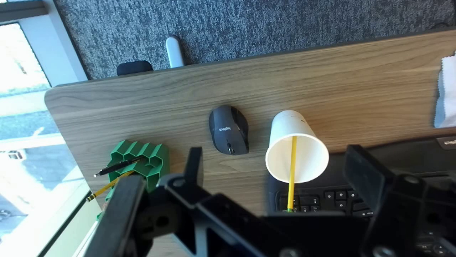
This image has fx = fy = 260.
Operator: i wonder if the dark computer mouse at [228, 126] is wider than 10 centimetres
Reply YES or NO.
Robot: NO
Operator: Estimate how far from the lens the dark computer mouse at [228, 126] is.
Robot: 45.2 centimetres
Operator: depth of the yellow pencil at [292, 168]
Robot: 41.5 centimetres
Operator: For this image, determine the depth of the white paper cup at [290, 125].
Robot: 40.6 centimetres
